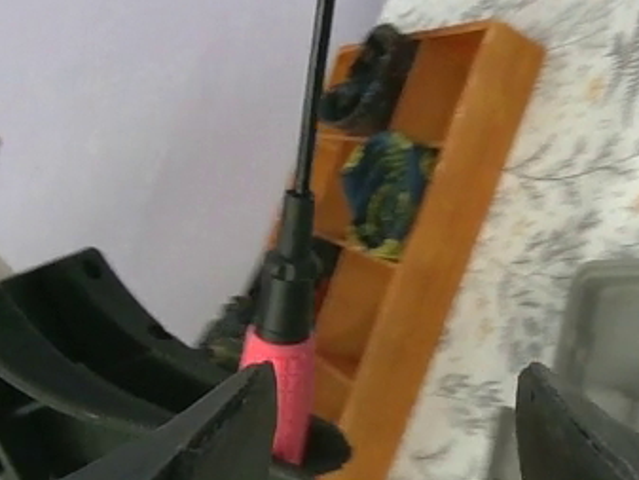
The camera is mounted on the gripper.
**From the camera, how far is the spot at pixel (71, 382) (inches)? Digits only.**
8.7

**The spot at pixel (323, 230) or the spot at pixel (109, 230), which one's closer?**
spot at pixel (323, 230)

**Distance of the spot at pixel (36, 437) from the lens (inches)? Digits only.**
8.9

